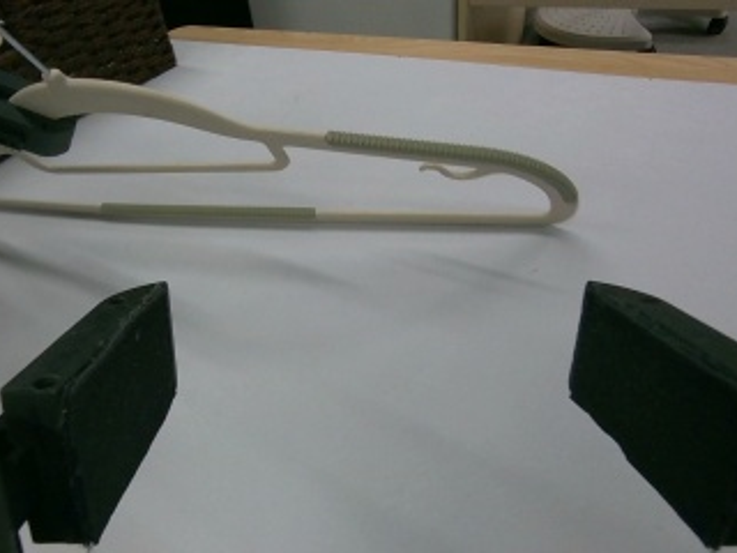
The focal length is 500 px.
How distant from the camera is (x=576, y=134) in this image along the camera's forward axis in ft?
1.072

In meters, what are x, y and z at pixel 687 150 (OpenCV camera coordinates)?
(0.182, -0.072, 0.301)

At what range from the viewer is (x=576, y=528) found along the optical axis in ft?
0.534

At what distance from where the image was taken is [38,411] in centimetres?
5.9

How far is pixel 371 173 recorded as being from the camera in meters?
0.322

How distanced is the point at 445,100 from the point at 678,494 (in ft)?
1.131

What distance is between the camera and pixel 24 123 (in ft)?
0.683

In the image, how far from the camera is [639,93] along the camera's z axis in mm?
355

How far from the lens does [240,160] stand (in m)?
0.355

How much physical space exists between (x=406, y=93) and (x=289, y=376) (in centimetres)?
27.0

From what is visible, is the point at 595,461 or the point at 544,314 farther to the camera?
the point at 544,314

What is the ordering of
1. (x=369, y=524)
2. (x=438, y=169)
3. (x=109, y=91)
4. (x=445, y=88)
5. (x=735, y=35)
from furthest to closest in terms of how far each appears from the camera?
(x=735, y=35), (x=445, y=88), (x=438, y=169), (x=109, y=91), (x=369, y=524)

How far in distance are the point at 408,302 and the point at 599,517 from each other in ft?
0.370

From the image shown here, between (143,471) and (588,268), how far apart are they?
8.44 inches

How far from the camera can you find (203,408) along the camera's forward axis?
20.7cm

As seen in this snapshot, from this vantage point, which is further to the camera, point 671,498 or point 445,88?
point 445,88

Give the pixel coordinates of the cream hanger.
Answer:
(302, 173)

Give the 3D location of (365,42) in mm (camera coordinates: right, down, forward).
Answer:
(-5, -254, 544)
